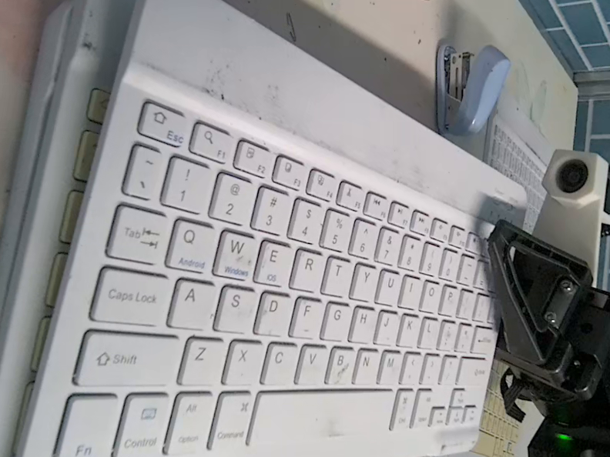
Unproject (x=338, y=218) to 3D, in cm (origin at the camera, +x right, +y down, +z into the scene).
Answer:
(1.4, -0.4, 20.7)

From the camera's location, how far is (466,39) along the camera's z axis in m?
0.384

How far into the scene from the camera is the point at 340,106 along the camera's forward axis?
197 millimetres

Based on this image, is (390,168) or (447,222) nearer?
(390,168)

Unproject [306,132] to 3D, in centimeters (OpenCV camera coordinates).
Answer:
(0.1, -3.3, 18.9)

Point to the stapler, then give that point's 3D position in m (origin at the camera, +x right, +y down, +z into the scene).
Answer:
(483, 93), at (0.122, -0.085, 0.334)

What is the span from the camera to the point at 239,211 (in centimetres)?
17.5

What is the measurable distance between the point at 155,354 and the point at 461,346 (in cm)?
16.9

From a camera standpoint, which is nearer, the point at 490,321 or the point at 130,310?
the point at 130,310

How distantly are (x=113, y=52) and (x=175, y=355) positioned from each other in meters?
0.088

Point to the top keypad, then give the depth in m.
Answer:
[270,277], 0.188 m

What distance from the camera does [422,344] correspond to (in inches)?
9.83

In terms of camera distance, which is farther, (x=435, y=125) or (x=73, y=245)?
(x=435, y=125)

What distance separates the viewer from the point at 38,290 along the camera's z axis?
15.0 cm

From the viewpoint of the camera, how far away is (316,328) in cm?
20.5

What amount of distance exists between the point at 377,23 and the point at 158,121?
0.601 ft

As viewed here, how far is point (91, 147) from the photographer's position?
0.154m

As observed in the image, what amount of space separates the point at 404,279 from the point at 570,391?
118 mm

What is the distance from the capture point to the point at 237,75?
166mm
